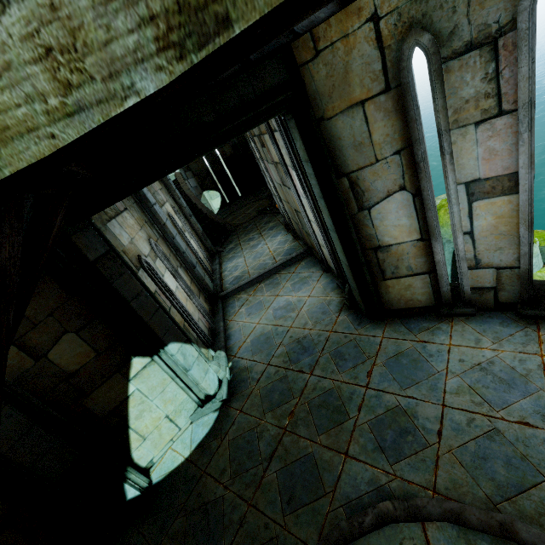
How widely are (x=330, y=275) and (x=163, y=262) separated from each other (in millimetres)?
3808

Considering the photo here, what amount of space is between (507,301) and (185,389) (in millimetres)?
5028

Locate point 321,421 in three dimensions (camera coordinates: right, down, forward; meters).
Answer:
(0.69, 2.08, 3.81)

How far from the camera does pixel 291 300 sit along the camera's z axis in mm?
6469

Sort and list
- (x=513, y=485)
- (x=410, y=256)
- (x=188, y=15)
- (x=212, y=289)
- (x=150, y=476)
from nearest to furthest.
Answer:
(x=188, y=15) < (x=513, y=485) < (x=410, y=256) < (x=150, y=476) < (x=212, y=289)

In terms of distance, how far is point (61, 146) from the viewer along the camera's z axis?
90 cm

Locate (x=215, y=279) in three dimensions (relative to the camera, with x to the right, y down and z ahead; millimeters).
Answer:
(-1880, 240, 9047)

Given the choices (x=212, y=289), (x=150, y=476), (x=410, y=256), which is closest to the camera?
(x=410, y=256)

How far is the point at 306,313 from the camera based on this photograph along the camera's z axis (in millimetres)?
5832

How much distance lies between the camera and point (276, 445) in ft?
12.5

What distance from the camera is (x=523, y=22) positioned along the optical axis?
88.0 inches

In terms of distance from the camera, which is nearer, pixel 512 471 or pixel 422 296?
pixel 512 471

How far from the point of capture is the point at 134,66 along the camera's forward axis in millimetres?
817

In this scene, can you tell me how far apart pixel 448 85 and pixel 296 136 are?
167 cm

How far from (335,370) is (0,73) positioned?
4.55m

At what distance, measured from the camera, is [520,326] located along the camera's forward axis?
366 centimetres

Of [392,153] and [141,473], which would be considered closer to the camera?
[392,153]

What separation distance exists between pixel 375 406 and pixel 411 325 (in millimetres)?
1501

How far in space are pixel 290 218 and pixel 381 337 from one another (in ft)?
16.9

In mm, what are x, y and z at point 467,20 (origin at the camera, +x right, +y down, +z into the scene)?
(1713, -2222, 2398)

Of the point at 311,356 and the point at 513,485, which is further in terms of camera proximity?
the point at 311,356

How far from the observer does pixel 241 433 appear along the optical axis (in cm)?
421

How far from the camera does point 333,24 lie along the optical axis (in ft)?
8.96
